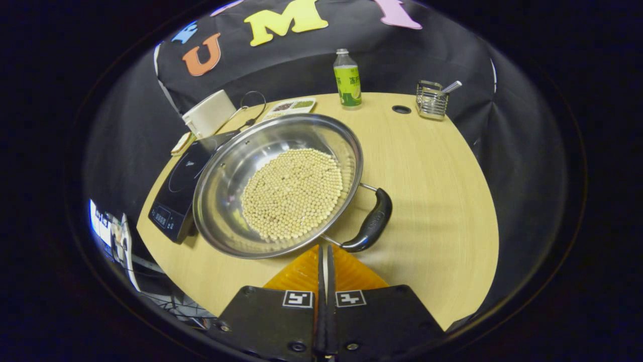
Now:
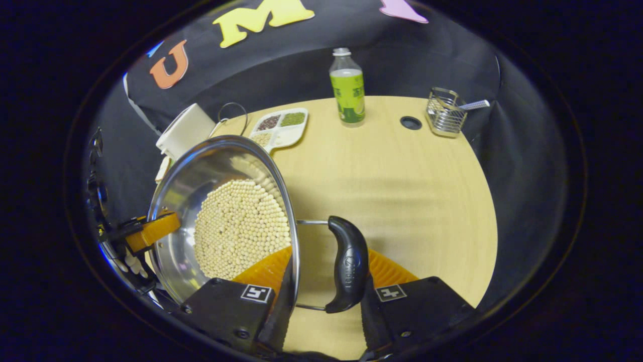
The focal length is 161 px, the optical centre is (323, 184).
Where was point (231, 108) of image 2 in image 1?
[252, 97]
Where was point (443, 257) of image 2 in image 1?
[430, 207]
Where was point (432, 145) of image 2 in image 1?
[420, 126]
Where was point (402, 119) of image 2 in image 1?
[394, 107]
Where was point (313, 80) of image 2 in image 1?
[324, 79]
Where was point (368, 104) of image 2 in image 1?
[366, 95]
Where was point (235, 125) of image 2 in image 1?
[254, 111]
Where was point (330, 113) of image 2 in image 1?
[334, 102]
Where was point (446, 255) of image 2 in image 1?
[434, 206]
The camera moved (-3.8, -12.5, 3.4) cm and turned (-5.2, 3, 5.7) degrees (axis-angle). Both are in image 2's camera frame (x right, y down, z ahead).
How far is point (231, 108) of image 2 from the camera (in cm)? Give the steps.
Same point in image 1: (252, 97)
Lens distortion: too large to triangulate
Depth by eye ≈ 53.9 cm
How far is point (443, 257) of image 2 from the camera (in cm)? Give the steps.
Same point in image 1: (430, 207)
Lens distortion: too large to triangulate
Depth by eye ≈ 17.6 cm
